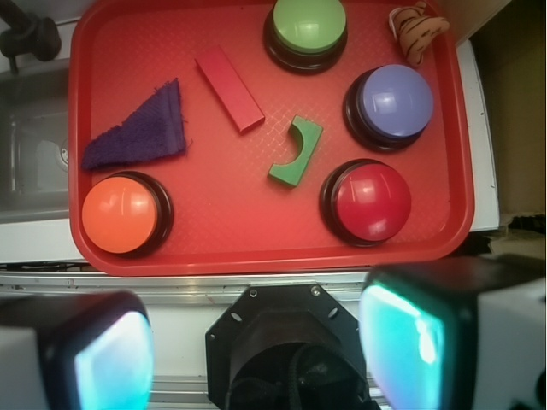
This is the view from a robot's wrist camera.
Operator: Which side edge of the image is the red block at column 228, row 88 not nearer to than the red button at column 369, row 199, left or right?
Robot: right
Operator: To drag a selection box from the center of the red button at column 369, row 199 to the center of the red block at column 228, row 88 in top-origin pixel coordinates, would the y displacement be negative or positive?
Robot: negative
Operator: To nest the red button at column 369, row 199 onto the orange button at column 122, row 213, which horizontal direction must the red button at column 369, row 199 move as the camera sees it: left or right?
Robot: left
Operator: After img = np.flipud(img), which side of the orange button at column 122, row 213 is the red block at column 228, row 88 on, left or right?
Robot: right
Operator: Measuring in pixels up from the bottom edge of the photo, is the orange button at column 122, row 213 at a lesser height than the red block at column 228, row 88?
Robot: yes
